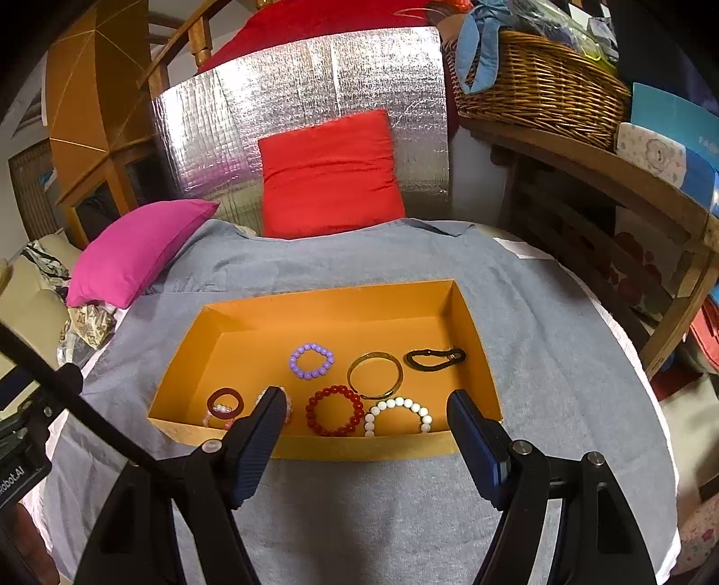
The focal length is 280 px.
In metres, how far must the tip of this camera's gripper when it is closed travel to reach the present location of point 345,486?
0.16

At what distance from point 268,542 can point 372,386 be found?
0.669ft

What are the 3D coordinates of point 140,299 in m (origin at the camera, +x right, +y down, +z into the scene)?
(-0.523, -0.043, 0.492)

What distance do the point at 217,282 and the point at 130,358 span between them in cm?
24.7

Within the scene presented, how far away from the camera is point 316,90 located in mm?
625

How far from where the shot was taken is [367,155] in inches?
26.92

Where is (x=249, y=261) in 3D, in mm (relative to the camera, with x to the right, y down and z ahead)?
(-249, -120, 555)

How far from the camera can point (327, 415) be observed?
0.28 m

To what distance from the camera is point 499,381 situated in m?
0.29

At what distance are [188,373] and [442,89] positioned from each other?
0.94 m

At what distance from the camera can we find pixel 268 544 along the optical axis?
0.597 ft

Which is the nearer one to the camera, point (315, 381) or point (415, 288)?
point (315, 381)

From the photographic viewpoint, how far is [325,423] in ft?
0.90

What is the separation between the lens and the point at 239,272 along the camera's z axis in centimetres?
52.8

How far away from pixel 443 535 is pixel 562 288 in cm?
42.2

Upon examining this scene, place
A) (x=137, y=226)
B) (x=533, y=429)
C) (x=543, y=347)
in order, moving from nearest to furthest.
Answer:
(x=533, y=429)
(x=543, y=347)
(x=137, y=226)

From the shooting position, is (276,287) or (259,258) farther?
(259,258)

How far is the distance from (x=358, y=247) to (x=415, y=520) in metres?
0.49

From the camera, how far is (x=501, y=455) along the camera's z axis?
6.8cm

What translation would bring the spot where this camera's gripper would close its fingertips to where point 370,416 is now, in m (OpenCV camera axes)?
(0.005, 0.063, 0.138)

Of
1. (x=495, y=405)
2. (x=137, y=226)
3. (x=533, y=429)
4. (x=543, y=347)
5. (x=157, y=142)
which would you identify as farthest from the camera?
(x=157, y=142)

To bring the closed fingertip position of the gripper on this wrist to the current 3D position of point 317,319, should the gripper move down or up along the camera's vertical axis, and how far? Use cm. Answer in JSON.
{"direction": "up", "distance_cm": 3.3}

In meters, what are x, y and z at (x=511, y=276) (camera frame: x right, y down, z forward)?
(0.246, -0.067, 0.412)

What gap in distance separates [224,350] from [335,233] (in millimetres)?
442

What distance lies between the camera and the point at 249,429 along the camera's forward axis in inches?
3.18

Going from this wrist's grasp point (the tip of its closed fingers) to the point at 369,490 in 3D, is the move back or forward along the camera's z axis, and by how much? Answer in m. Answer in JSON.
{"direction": "forward", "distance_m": 0.091}
